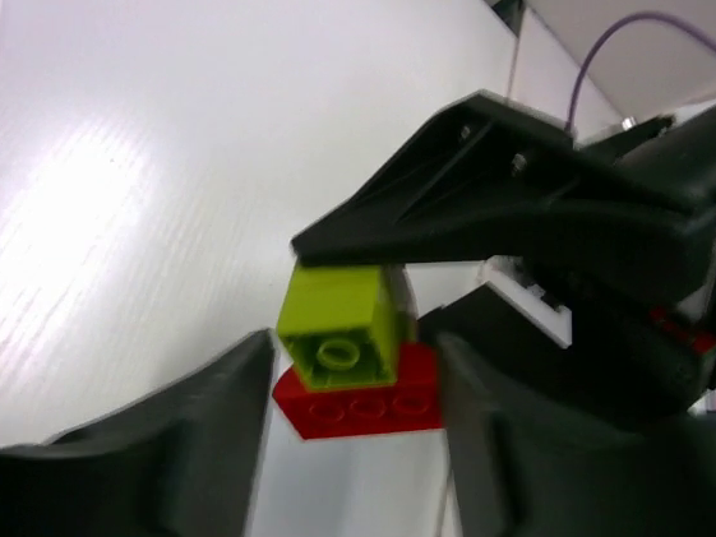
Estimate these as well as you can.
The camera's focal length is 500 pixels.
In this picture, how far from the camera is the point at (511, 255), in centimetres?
approximately 14.1 cm
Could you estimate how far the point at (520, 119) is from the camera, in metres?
approximately 0.154 m
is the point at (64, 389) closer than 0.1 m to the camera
nope
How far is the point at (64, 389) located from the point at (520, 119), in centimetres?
approximately 25.1 cm
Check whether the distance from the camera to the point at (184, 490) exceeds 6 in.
nope
